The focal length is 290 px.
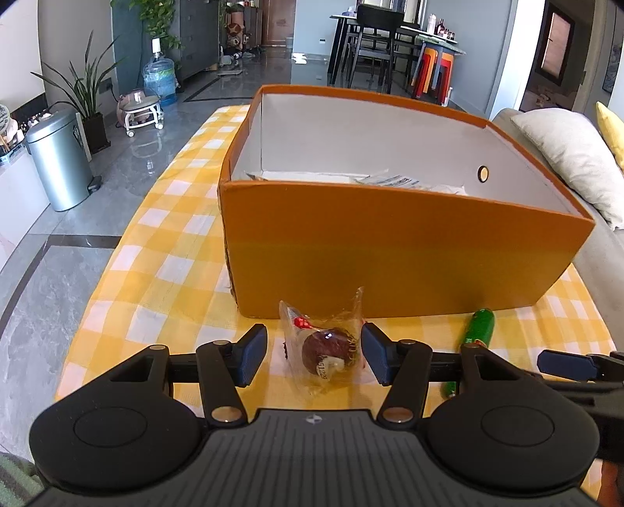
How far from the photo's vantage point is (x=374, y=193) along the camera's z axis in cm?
13.4

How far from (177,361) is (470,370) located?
0.096m

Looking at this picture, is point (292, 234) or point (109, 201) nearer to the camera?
point (292, 234)

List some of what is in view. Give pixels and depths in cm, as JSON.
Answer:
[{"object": "wrapped snack", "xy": [324, 351], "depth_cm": 16.5}]

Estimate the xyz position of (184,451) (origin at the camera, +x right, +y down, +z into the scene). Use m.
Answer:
(-0.026, 0.038, 0.045)

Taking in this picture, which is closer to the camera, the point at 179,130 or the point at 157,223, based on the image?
the point at 157,223

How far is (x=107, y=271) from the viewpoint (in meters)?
0.226

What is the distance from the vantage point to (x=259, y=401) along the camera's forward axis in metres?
0.167

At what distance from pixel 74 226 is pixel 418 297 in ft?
3.890

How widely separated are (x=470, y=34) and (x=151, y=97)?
2.681m

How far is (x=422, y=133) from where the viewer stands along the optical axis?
31.6 centimetres

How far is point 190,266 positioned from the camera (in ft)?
0.777

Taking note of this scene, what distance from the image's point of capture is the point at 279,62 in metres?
3.272

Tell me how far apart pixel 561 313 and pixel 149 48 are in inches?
109.69

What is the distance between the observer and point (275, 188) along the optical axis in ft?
0.428

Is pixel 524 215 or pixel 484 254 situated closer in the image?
pixel 524 215

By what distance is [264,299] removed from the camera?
0.192 meters

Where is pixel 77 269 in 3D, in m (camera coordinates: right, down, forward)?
(-0.747, 0.026, 0.700)
